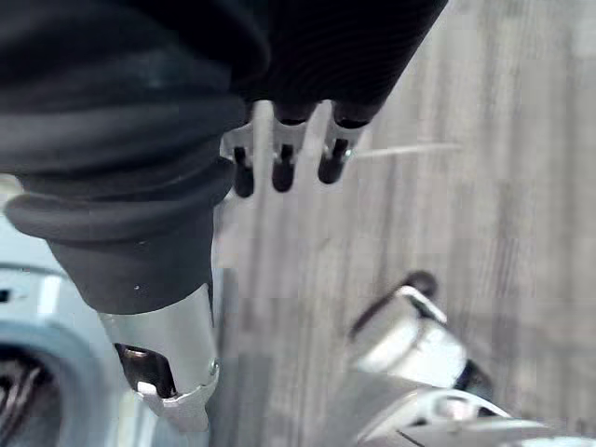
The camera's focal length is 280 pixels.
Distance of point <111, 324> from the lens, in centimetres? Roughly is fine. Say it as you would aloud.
seven centimetres
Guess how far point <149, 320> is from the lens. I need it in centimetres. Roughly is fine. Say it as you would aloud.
seven centimetres
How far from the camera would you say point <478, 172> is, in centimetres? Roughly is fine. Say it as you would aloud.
fifty-four centimetres
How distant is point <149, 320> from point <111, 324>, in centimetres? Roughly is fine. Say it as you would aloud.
one centimetre
